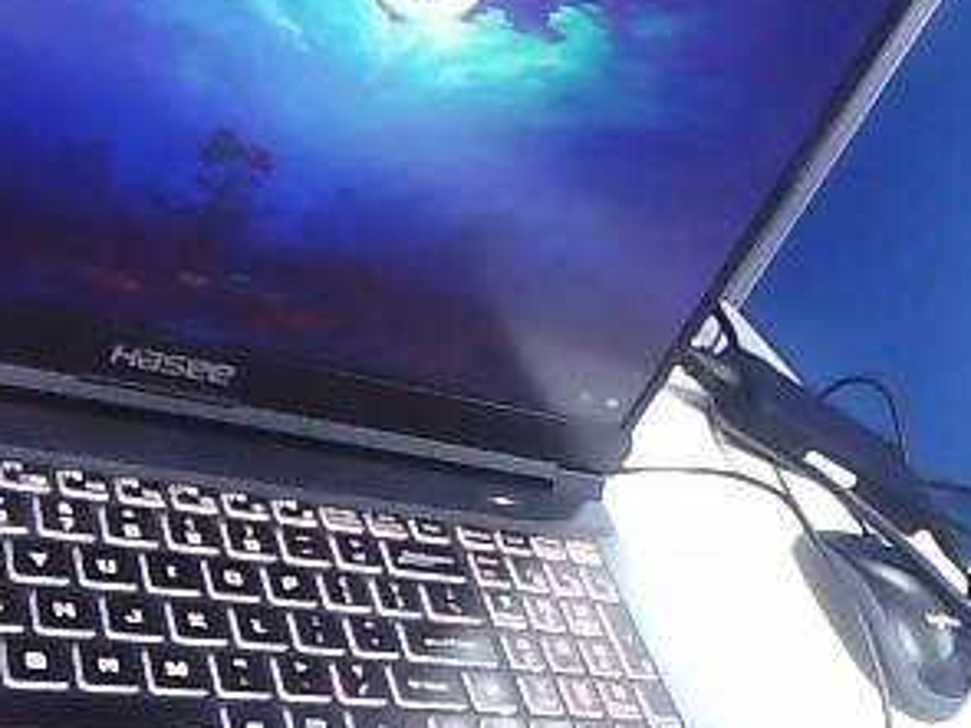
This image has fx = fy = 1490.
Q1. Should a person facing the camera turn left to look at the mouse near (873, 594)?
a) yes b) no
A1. a

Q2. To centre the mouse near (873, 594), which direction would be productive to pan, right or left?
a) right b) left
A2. a

